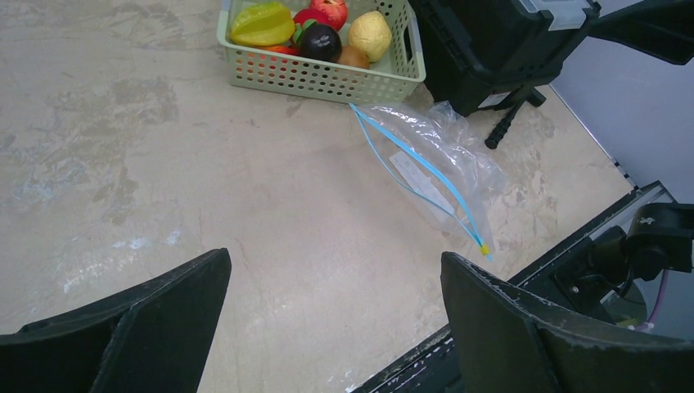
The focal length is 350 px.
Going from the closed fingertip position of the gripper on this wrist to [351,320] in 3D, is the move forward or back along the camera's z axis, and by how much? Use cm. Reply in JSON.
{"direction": "forward", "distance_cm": 27.9}

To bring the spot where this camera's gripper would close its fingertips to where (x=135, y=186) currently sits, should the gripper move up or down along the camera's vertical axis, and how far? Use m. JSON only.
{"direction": "up", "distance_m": 0.039}

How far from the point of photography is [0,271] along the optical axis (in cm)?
34.8

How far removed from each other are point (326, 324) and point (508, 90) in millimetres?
449

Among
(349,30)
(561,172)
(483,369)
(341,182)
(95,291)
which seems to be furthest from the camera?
(561,172)

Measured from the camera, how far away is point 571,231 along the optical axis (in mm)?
593

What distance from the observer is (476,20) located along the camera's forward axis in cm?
50.0

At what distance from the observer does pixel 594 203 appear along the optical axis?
2.091 ft

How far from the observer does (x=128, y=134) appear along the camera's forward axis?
1.460ft

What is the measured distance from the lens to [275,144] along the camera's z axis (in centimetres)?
50.1

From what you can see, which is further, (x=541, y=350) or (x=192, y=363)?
(x=192, y=363)

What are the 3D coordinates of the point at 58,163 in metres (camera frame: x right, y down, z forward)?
(-0.341, -0.040, 0.406)

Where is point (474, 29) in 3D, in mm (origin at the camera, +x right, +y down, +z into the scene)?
(177, -244, 506)

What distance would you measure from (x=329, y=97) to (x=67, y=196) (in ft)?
1.187

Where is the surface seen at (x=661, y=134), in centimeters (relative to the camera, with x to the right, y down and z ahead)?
(59.8, -12.2, 67.3)

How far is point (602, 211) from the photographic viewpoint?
0.636 metres

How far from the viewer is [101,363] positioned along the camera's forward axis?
71 mm

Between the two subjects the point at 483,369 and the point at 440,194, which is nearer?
the point at 483,369

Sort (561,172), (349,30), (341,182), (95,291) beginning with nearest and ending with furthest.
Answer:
(95,291)
(341,182)
(349,30)
(561,172)

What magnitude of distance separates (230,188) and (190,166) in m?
0.058

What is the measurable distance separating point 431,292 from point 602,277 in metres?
0.281

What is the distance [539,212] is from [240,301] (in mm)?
491

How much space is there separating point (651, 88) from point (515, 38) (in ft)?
1.305

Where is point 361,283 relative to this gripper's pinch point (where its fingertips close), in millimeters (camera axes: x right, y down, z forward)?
(20, 84, 302)

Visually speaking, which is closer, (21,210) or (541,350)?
(541,350)

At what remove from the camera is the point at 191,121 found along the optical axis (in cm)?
47.8

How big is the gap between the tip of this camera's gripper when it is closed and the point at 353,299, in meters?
0.308
